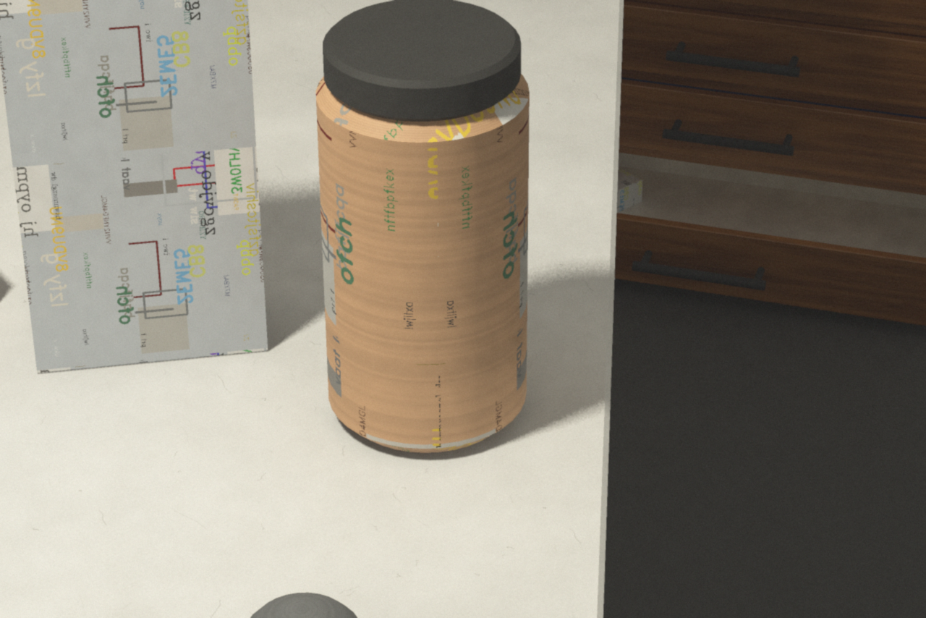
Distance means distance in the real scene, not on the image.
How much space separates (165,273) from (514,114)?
0.532ft

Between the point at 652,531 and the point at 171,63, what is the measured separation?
152.2 cm

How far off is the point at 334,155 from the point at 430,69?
0.046 metres

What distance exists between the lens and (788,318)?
8.650 feet

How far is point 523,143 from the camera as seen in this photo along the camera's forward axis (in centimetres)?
82.1

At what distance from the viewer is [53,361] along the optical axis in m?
0.909

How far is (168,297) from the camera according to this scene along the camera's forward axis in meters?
0.903

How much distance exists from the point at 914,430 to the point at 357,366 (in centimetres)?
168.2

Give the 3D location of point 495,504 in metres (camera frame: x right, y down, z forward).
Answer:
(0.011, 0.067, 0.841)

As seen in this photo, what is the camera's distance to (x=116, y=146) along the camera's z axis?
34.11 inches

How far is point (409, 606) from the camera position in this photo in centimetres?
79.5

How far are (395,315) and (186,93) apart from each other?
4.39 inches

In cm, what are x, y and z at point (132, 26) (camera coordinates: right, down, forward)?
(-11.4, -9.7, 84.3)

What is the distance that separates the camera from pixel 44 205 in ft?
2.868

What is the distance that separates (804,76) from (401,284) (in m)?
1.858

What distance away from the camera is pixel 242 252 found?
89.8 centimetres

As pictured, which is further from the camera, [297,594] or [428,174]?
[428,174]

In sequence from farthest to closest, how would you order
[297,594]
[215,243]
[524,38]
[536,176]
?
[524,38] → [536,176] → [215,243] → [297,594]

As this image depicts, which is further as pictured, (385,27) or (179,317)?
(179,317)

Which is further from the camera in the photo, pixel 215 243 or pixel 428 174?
pixel 215 243

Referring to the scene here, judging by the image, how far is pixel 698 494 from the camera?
2368 mm

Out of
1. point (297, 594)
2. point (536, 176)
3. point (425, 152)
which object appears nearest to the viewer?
point (297, 594)

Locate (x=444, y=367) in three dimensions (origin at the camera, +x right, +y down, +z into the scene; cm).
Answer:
(-0.6, 2.0, 84.1)
